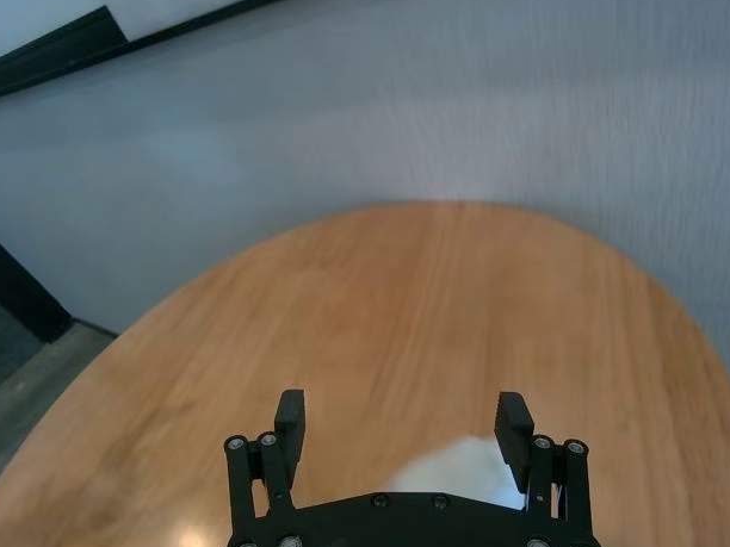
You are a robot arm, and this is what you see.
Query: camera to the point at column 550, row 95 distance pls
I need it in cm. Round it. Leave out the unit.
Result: 39
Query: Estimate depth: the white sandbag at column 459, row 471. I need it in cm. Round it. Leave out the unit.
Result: 29
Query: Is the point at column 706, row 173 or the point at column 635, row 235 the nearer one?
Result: point at column 706, row 173
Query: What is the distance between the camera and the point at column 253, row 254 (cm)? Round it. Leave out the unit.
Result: 59
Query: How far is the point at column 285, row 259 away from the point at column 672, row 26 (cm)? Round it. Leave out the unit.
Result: 41
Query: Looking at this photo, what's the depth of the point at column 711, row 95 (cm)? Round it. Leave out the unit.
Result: 33
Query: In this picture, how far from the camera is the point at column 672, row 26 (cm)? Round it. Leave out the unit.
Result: 32
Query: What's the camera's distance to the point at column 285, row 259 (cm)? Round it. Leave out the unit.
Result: 56
